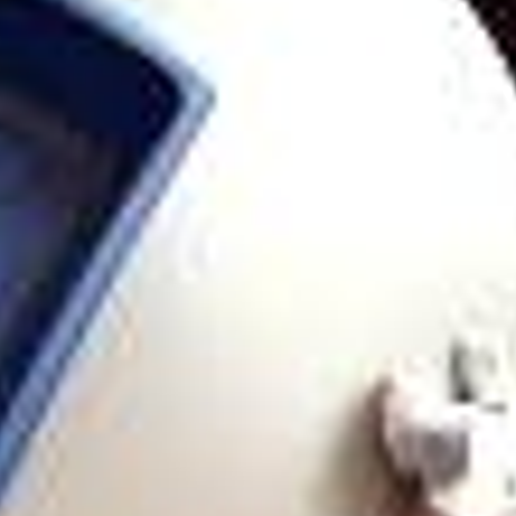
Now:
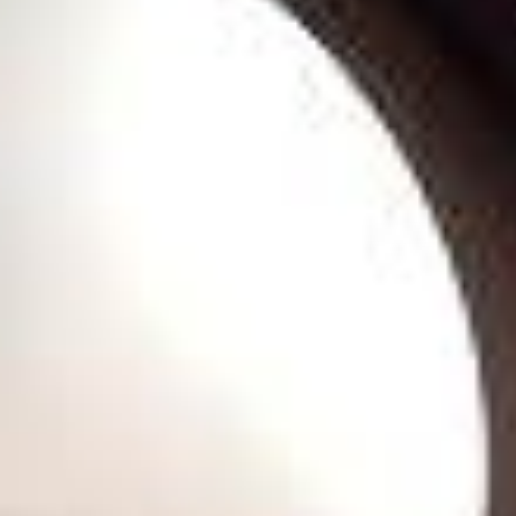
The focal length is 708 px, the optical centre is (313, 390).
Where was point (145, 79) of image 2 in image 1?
[340, 43]
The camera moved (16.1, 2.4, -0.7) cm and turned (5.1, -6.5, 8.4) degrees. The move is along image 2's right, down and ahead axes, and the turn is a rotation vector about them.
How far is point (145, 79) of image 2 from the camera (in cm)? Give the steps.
In image 1: (340, 43)
Lens distortion: too large to triangulate
Depth: about 48.1 cm
